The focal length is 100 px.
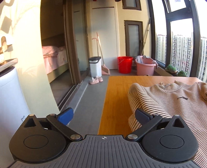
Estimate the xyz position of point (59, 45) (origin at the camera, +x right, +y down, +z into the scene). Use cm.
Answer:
(-108.9, -99.6, 208.2)

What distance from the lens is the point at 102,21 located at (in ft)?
5.832

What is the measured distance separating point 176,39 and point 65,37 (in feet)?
5.542

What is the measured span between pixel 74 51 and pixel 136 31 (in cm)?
150.0

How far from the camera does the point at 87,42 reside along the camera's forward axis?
1984 mm

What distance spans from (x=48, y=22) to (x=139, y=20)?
7.707 feet

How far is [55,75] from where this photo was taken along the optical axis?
68.72 inches

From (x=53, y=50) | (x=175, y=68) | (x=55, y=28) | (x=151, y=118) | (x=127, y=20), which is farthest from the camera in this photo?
(x=55, y=28)

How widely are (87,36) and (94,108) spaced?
1650mm

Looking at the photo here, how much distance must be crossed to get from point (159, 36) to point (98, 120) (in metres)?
2.020

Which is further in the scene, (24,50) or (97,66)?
(97,66)

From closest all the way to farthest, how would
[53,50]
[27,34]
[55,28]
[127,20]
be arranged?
[27,34] < [53,50] < [127,20] < [55,28]

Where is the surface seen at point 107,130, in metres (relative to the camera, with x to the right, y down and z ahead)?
(0.009, 0.099, 0.194)

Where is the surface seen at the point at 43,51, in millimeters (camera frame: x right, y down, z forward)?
(-922, -525, 1222)

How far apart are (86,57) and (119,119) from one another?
203.3 cm

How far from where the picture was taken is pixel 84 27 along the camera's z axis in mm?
1824

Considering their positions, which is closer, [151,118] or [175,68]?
[151,118]

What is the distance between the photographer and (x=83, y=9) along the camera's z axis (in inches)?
63.63

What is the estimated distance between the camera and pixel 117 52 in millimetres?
2075

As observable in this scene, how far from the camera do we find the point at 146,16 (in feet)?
5.340

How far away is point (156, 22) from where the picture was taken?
157.4cm

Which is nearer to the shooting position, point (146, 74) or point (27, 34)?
point (27, 34)

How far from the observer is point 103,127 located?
206mm
